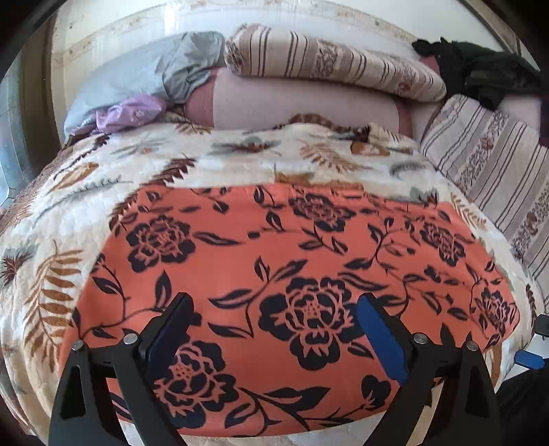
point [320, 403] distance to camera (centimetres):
8.9
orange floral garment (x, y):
[292, 261]
